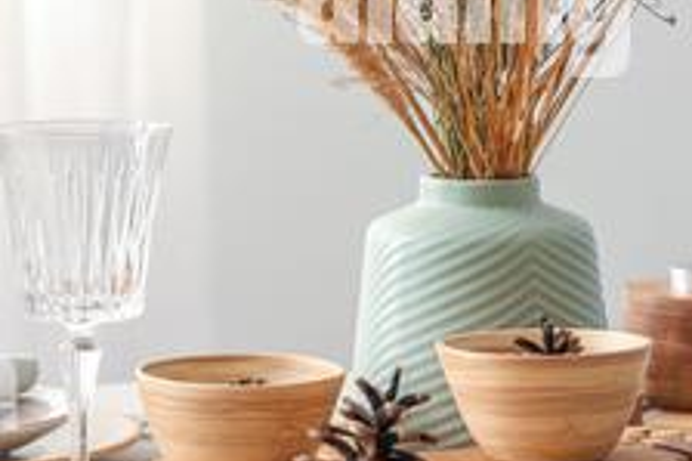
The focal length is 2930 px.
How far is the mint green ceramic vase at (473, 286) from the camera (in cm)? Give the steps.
Endpoints: (453, 179), (453, 445)
Real span ≈ 14.7 cm
Span in the image = 445 - 179 = 266 px
Depth = focal length × real span / span in the image = 2930 × 14.7 / 266 = 161.9 cm
